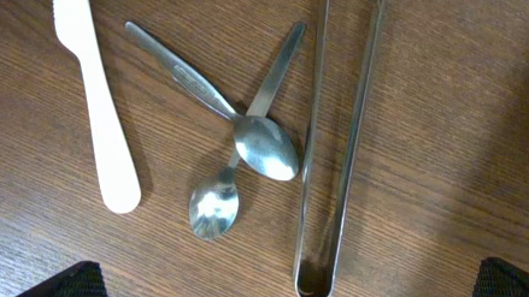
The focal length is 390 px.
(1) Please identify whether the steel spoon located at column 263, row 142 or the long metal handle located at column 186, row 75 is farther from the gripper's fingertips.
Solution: The long metal handle.
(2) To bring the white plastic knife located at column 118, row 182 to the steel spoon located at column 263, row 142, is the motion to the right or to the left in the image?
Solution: Right.
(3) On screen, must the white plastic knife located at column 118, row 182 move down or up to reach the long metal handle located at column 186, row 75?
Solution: Up.
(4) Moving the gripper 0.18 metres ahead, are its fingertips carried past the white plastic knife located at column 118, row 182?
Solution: Yes.
